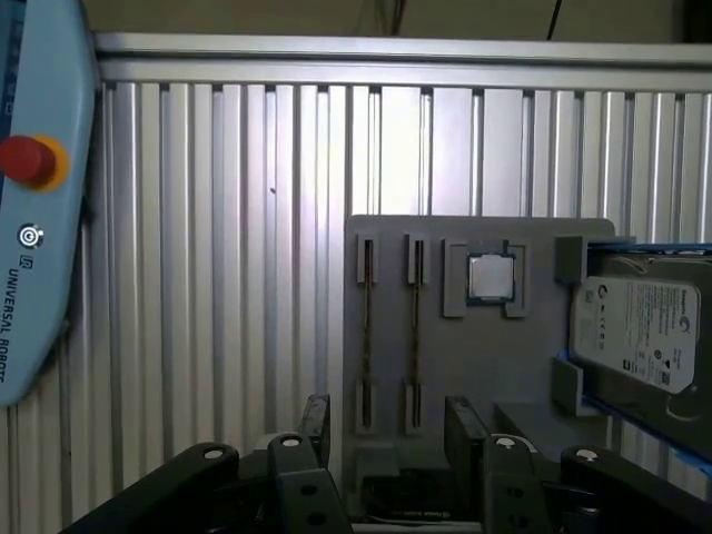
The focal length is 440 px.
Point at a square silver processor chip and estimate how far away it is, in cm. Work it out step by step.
Location: (491, 272)
Edges: (468, 278), (513, 278)
Apparent span = 513 - 468 = 45 px
True span ~ 3.3 cm
Depth = focal length * true span / apparent span = 440 * 3.3 / 45 = 32.3 cm
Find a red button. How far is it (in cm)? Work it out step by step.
Location: (28, 161)
Edges: (27, 137), (27, 184)
Apparent span = 184 - 137 = 47 px
True span ~ 2.9 cm
Depth = focal length * true span / apparent span = 440 * 2.9 / 47 = 27.1 cm
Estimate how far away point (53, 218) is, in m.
0.294
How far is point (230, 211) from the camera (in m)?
0.335
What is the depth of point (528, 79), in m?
0.335
